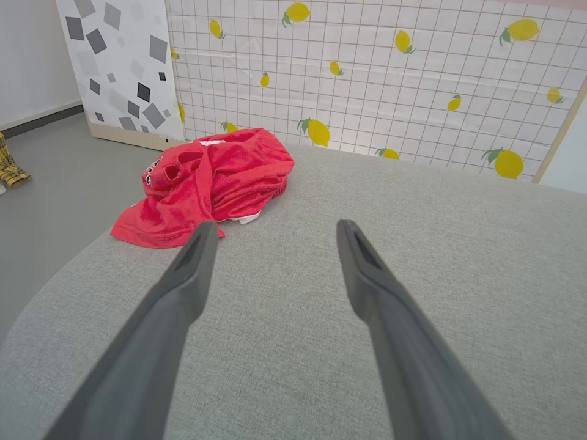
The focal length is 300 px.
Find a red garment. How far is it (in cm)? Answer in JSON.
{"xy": [215, 182], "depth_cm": 34.6}
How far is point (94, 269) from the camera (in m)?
0.32
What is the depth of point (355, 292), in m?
0.09
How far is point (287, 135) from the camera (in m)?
1.08
